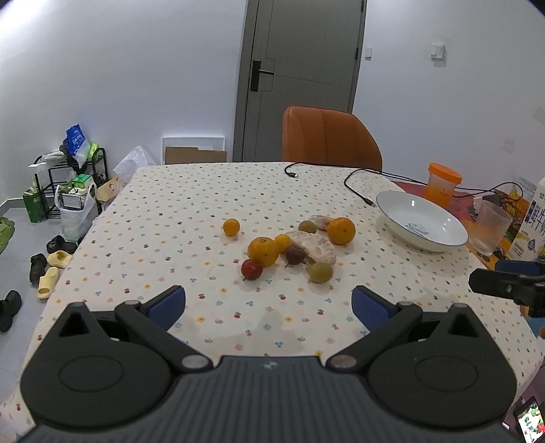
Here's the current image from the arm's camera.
[request] Does the camera see pixel (181, 88) from a shorter distance than pixel (214, 293)?
A. No
B. Yes
[reply] A. No
[request] Let me know the depth of pixel (198, 29).
A. 1270 millimetres
B. 406 millimetres
C. 718 millimetres
D. 2245 millimetres
[reply] A. 1270 millimetres
[request] Work out how far pixel (95, 249) is from the camera's viewpoint.
A. 296 millimetres
B. 772 millimetres
C. 1247 millimetres
D. 478 millimetres
[reply] A. 296 millimetres
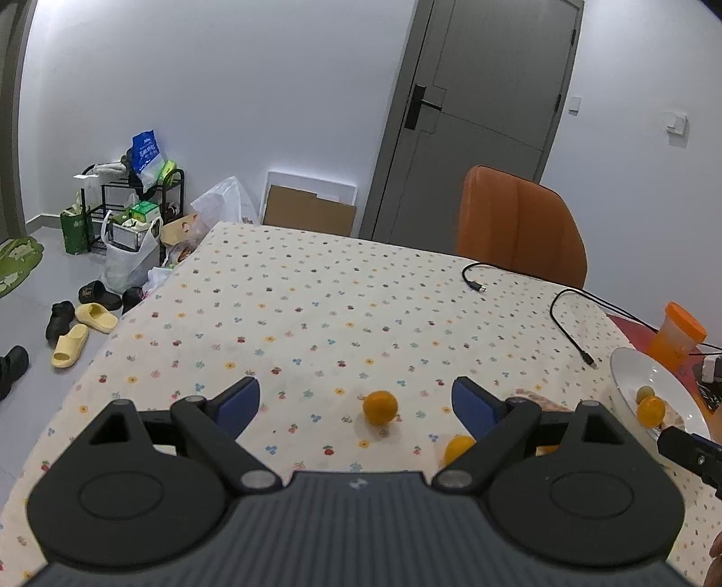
[request] Does the camera see pixel (391, 186) from a shorter distance than pixel (202, 441)?
A. No
B. Yes
[reply] A. No
[request] Let me know the depth of pixel (347, 370).
A. 907 millimetres
B. 277 millimetres
C. 501 millimetres
D. 153 millimetres
[reply] B. 277 millimetres
[request] Work out how far pixel (386, 165) is from the camera's viewpoint.
A. 1561 millimetres
B. 3146 millimetres
[reply] A. 1561 millimetres
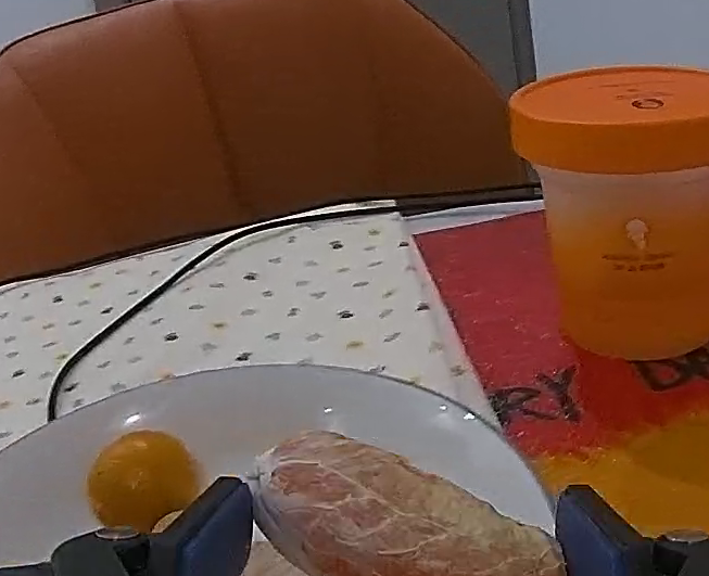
[request] Does the camera see pixel (613, 0) from a shorter distance than pixel (642, 274)?
A. No
B. Yes
[reply] A. No
[request] Let me know the depth of pixel (358, 92).
A. 391 millimetres
B. 219 millimetres
C. 698 millimetres
[reply] C. 698 millimetres
[request] Work out how far pixel (612, 85) is from the camera's viewpoint.
A. 219 millimetres
B. 324 millimetres
C. 100 millimetres
D. 148 millimetres
[reply] B. 324 millimetres
